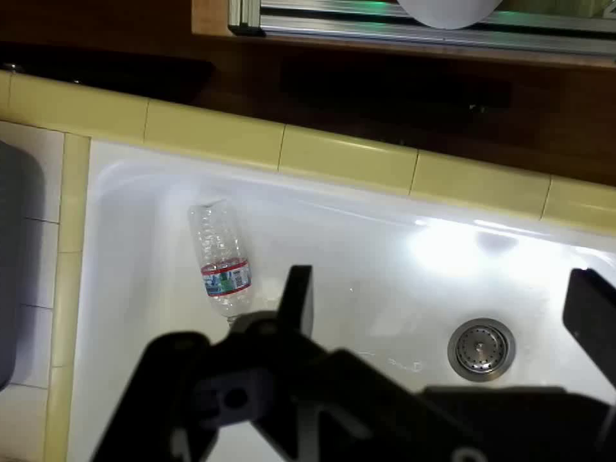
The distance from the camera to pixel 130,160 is 0.635 m.
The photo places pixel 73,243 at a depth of 0.666 m.
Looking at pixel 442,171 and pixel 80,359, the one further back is pixel 80,359.
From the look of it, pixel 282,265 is 0.731 m from the camera.
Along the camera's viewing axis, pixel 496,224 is 0.582 m out.
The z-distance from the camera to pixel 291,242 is 0.723 m.
